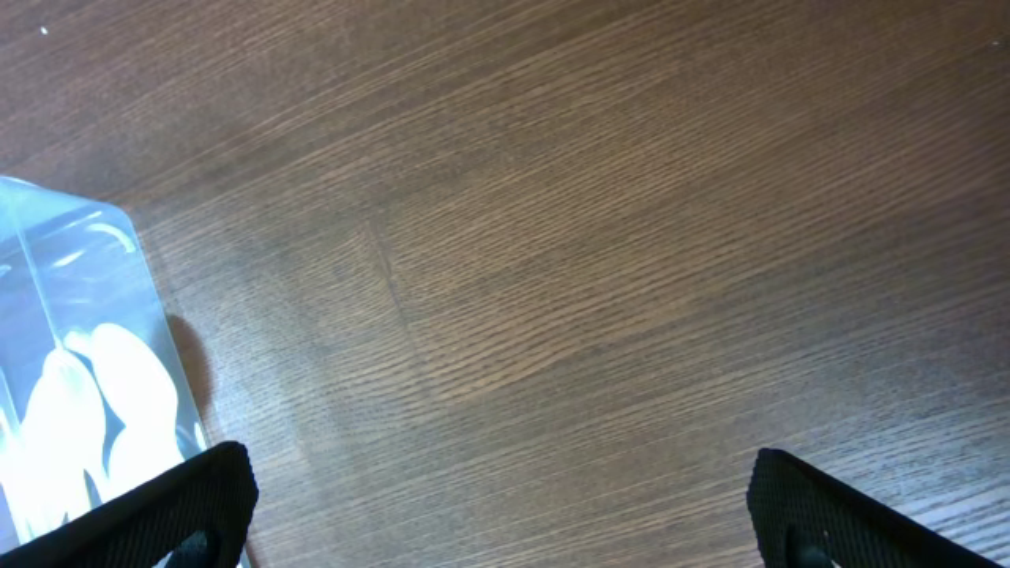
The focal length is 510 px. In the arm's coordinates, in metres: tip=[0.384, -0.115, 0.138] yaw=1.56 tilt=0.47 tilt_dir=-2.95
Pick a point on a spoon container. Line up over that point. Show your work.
Spoon container: pixel (65, 379)
Going straight down, the gripper lands at: (534, 364)
Offset right in the image ~ -0.251 m
Offset up in the image ~ -0.013 m
Image right, in the arm's axes = (cos(yaw), sin(yaw)) = (cos(1.56), sin(1.56)) = (0.011, 1.000)
Image up, in the arm's axes = (-sin(yaw), cos(yaw)) = (-1.000, 0.011)
Move = offset right * image right + offset up * image up = -0.251 * (0.011, 1.000) + (-0.013) * (-1.000, 0.011) = (0.010, -0.251) m
New position = tip + move = (0.384, -0.115) + (0.010, -0.251) = (0.394, -0.366) m
Distance to move = sqrt(0.010**2 + (-0.251)**2) = 0.251 m
Lined up to begin with (within 0.02 m)? 0.251 >= 0.02, so no
